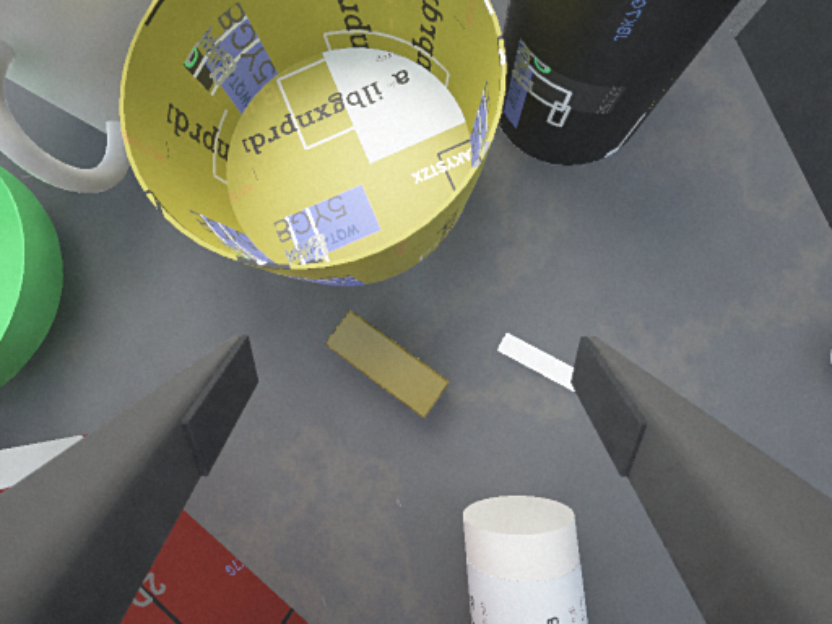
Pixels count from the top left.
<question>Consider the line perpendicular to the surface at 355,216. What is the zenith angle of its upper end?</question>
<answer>0 degrees</answer>
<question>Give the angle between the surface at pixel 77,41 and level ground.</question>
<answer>86 degrees</answer>
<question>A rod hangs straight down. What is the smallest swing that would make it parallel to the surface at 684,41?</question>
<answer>0 degrees</answer>
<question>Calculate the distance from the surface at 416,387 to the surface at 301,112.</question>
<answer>15cm</answer>
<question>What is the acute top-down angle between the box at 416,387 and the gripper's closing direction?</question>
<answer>36 degrees</answer>
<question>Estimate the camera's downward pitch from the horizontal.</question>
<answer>81 degrees</answer>
